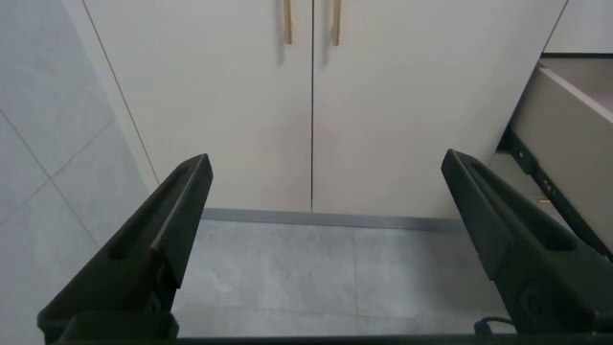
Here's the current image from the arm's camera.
**Is the spot at pixel (404, 210) nearer the camera than the spot at pixel (399, 31), or is it the reverse?**
The spot at pixel (399, 31), by the look of it.

**Is the spot at pixel (359, 63) nearer the camera than the spot at pixel (306, 243), or is it the reverse?**
The spot at pixel (359, 63), by the look of it.

**I want to know how far the spot at pixel (429, 122) is from the camera.**
Maybe 658 millimeters.

**For this image, determine the depth of the spot at pixel (188, 107).**
671 millimeters, roughly.

**Measure how far the spot at pixel (399, 31) and the spot at pixel (429, 122) are from each other.**
207 millimeters or so.

**Tell me the distance from the viewpoint to the spot at pixel (342, 114).**
Roughly 660 millimeters from the viewpoint.

**How far is the spot at pixel (188, 107) from the spot at pixel (359, 63)?**
About 373 millimeters apart.

